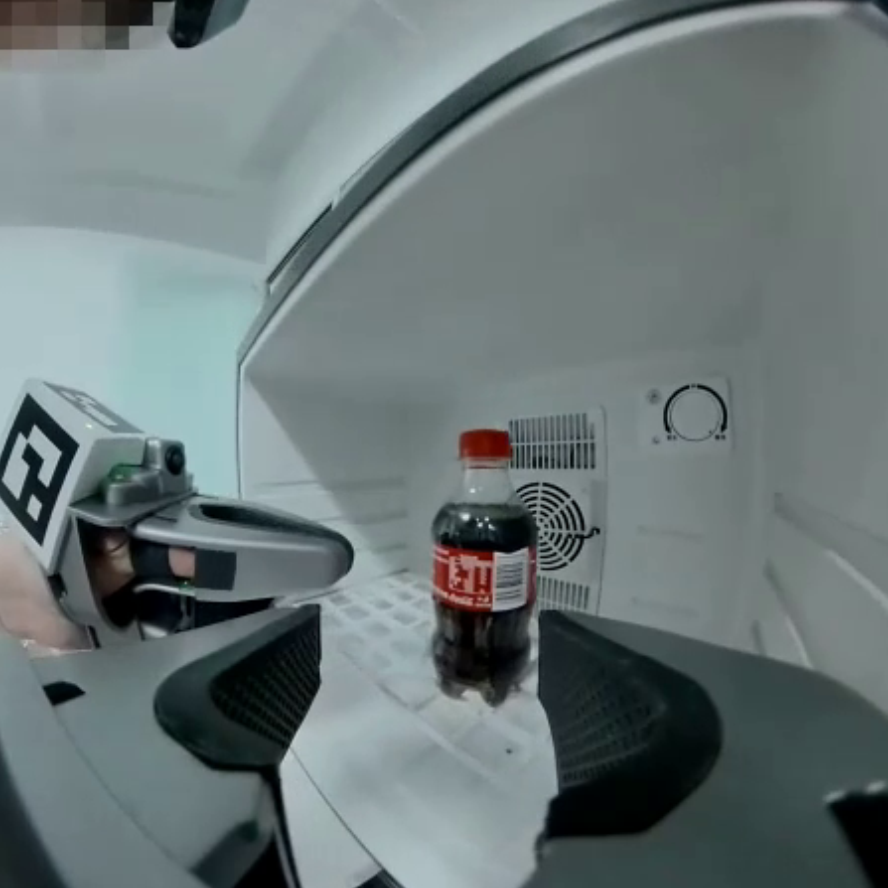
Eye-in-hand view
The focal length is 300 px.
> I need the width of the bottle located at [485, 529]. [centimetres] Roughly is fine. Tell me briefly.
Side to side, the width of the bottle located at [485, 529] is about 5 cm.
